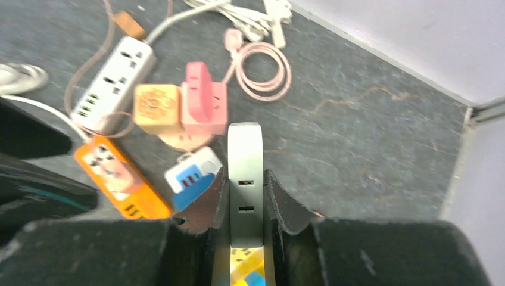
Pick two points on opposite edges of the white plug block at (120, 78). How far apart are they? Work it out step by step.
True size ≈ 15.8 cm
Endpoints: (88, 128), (144, 43)
Apparent size = sqrt((144 - 88)^2 + (128 - 43)^2) = 102 px
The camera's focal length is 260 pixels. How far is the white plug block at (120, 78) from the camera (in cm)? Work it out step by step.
Distance from the camera = focal length * true size / apparent size = 260 * 15.8 / 102 = 40.3 cm
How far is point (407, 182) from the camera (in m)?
0.448
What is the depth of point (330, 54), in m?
0.484
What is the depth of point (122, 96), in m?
0.394
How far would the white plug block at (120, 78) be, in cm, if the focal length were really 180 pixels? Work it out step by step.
Distance from the camera = focal length * true size / apparent size = 180 * 15.8 / 102 = 27.9 cm
